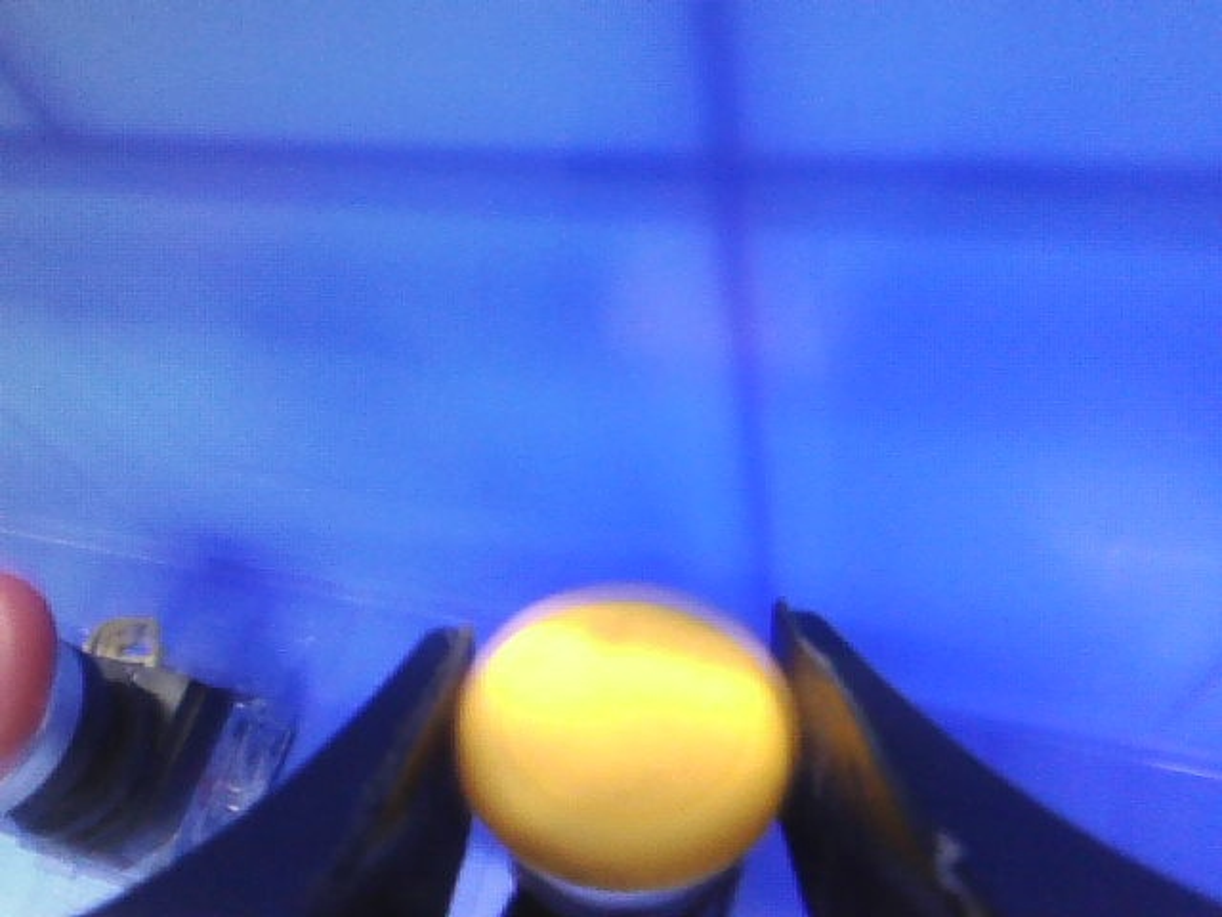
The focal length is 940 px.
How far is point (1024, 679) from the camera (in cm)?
16.4
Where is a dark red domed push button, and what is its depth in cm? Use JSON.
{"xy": [31, 644], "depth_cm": 12.6}
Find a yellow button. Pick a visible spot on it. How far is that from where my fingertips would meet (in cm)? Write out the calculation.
Where the fingertips would meet: pixel (629, 695), depth: about 11.7 cm
Yellow button: pixel (631, 734), depth: about 8.8 cm
Ahead = object depth - fingertip depth = 8.8 - 11.7 = -2.9 cm
Right of the fingertips: about -0.1 cm
Down from the fingertips: about -0.4 cm
Distance = sqrt(ahead^2 + right^2 + down^2) = sqrt((-2.9)^2 + (-0.1)^2 + (-0.4)^2) = 2.9 cm
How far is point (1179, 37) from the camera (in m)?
0.07
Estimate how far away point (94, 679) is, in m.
0.14
